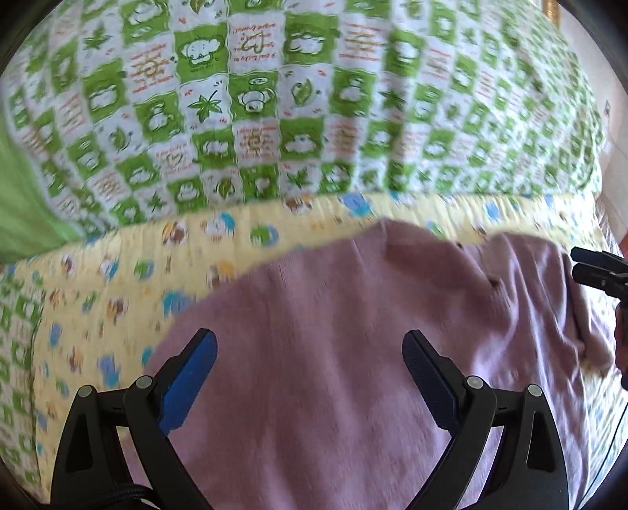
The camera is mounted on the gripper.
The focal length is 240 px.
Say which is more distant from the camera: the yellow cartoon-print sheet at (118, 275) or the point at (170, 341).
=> yellow cartoon-print sheet at (118, 275)
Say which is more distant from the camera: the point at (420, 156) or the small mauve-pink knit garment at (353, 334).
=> point at (420, 156)
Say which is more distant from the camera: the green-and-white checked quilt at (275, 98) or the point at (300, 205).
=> point at (300, 205)
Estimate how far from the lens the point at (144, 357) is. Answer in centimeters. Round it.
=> 16
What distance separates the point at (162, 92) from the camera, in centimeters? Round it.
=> 13
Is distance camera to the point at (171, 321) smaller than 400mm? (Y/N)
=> Y
